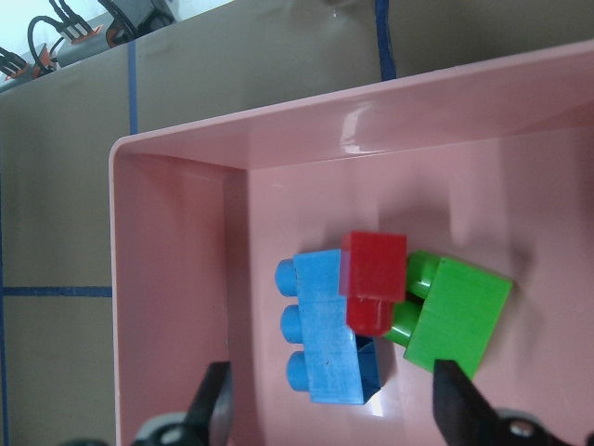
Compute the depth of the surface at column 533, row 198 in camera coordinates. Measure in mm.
about 247 mm

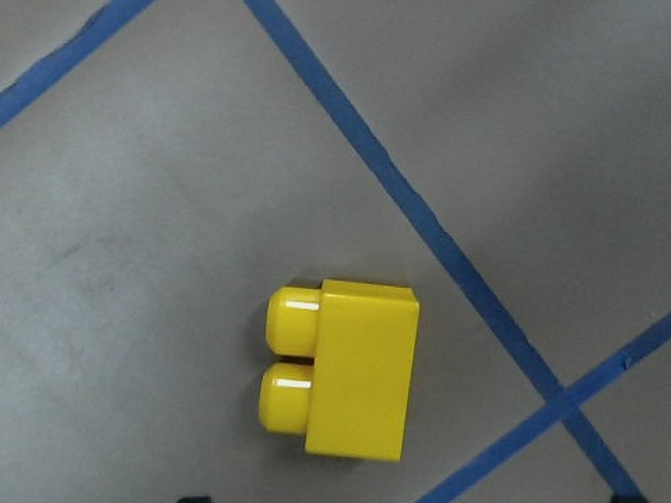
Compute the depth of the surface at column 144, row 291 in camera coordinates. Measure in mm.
about 272 mm

